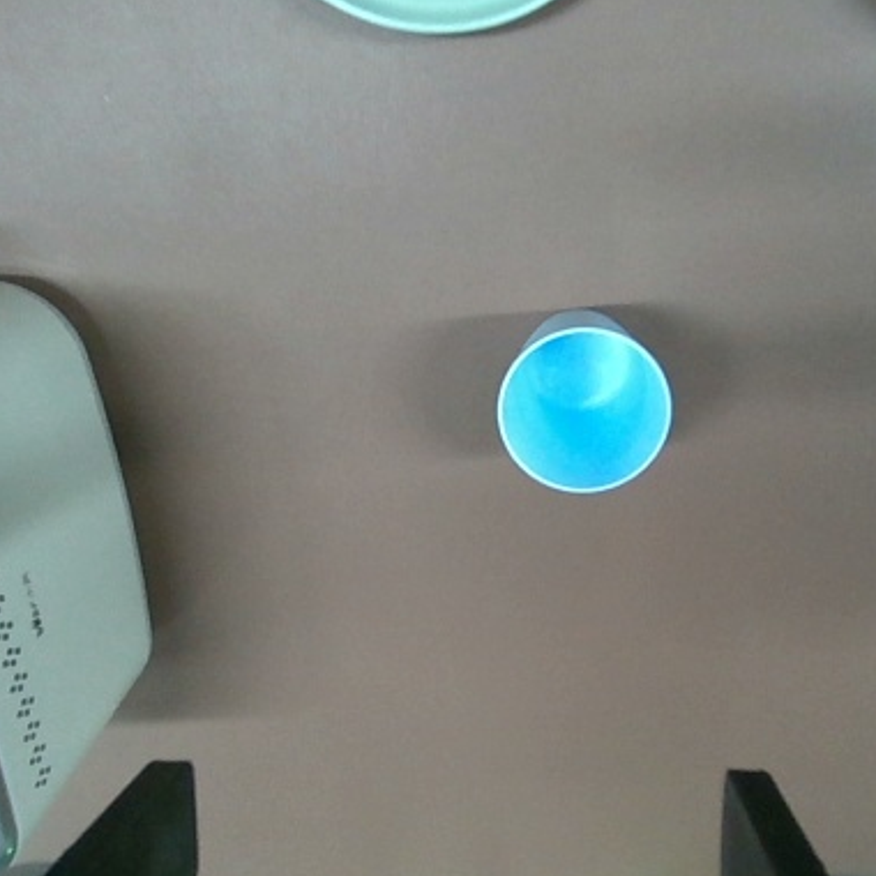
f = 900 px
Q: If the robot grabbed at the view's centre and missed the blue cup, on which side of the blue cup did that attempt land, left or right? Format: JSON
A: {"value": "left"}
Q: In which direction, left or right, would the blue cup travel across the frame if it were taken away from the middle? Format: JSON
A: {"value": "right"}
